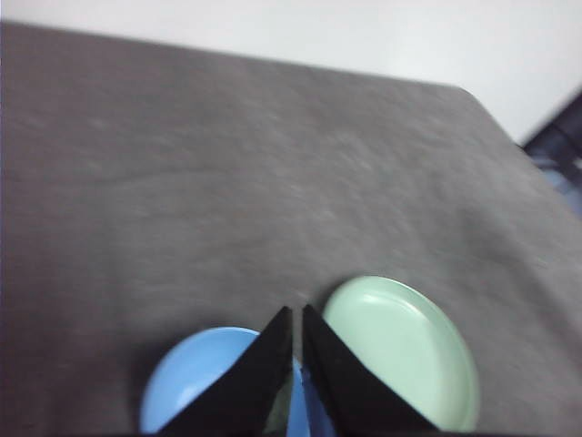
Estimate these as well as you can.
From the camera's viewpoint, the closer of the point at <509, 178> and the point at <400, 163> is the point at <400, 163>.
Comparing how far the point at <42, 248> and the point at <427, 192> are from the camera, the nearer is the point at <42, 248>.
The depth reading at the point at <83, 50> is 23.1 inches.
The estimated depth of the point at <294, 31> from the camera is 29.9 inches.
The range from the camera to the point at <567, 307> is 27.9 inches.
